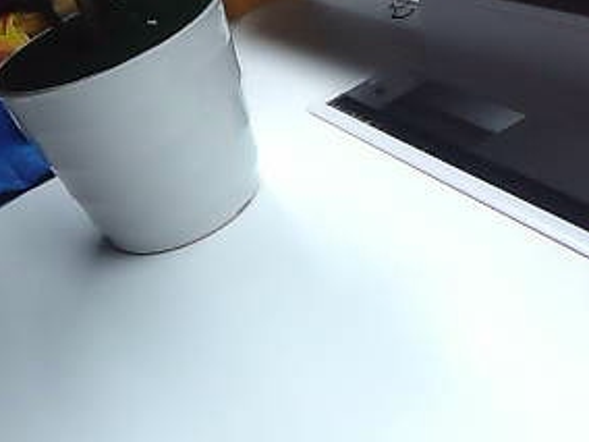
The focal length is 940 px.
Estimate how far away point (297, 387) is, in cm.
46.6
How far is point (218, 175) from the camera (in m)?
0.545
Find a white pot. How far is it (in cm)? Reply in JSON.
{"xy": [150, 140], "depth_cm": 50.7}
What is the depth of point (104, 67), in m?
0.580
